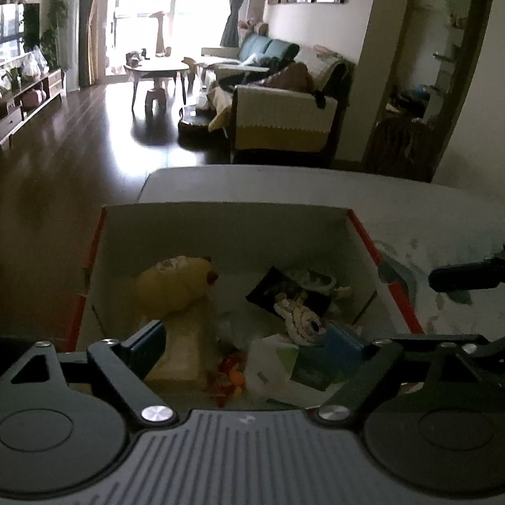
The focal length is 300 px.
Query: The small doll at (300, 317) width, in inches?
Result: 1.1 in
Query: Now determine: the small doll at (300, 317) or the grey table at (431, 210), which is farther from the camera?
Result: the grey table
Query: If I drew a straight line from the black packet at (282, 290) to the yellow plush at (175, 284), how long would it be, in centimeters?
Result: 11.1 cm
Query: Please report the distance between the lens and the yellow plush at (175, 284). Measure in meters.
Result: 0.254 m
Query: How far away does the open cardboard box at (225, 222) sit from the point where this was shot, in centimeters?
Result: 31.8 cm
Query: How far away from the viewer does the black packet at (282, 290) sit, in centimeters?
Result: 30.6 cm
